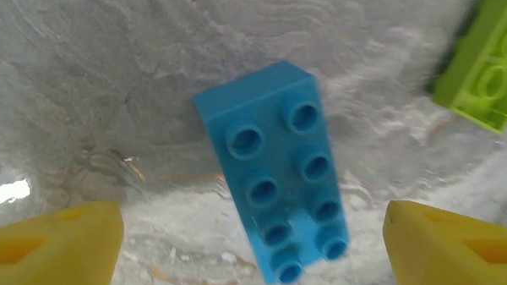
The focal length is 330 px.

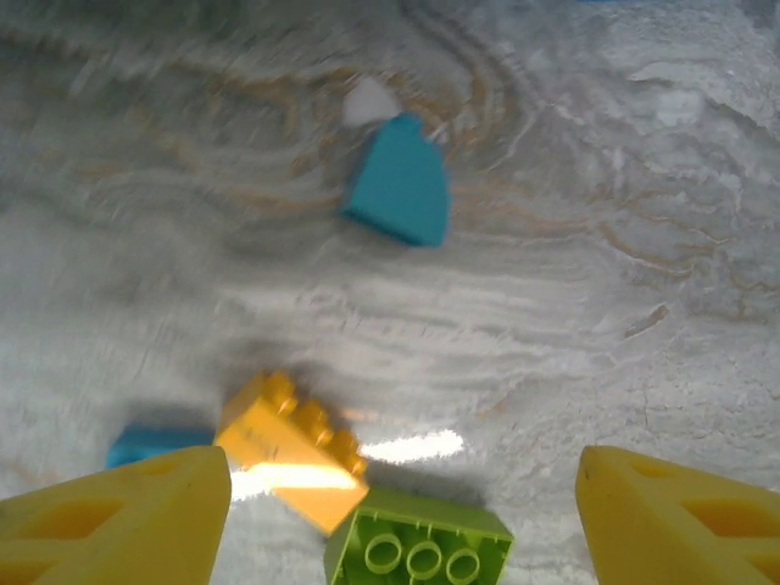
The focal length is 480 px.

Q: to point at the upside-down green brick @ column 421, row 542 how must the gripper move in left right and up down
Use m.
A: Right: 0.007 m and down: 0.083 m
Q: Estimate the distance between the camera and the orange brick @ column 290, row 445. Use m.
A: 0.144 m
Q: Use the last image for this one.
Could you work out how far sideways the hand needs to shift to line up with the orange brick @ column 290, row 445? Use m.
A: Left: 0.034 m
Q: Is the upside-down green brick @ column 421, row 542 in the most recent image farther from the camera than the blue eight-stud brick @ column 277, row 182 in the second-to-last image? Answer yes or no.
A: Yes
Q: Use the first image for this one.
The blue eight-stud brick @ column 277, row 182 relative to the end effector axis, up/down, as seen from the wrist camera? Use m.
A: Up: 0.010 m
